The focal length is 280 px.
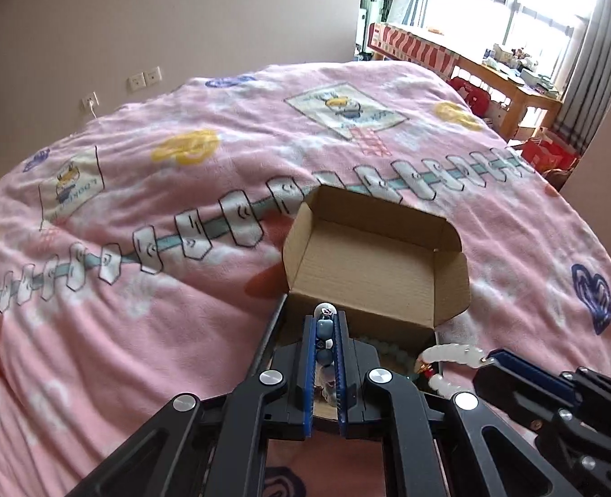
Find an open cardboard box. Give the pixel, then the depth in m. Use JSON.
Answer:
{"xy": [368, 258], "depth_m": 0.273}

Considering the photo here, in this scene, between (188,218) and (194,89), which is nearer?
(188,218)

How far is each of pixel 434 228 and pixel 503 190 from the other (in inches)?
8.42

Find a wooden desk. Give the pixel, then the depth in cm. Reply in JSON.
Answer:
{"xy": [504, 79], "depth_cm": 79.5}

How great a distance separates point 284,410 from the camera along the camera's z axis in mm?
67

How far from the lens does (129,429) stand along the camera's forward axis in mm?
181

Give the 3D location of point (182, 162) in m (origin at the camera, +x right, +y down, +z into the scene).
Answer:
(-0.171, -0.119, 0.345)

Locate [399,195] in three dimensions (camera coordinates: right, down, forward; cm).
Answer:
(11.9, -6.8, 33.5)

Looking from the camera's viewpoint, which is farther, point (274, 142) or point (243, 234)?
point (274, 142)

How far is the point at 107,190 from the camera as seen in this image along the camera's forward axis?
1.159ft

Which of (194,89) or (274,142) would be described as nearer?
(274,142)

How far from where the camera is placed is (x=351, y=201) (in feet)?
0.95

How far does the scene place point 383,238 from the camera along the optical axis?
290 millimetres

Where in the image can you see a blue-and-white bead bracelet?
(323, 330)

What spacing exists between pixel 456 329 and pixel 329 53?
1.68 meters

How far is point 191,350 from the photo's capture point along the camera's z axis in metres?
0.23

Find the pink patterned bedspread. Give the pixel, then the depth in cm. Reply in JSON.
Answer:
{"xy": [187, 227], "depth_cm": 31.1}

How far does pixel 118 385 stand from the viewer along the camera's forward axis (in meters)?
0.20

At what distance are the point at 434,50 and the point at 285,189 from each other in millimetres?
1382

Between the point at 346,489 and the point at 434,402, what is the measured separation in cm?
18.0

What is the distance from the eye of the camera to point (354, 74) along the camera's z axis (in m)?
0.56
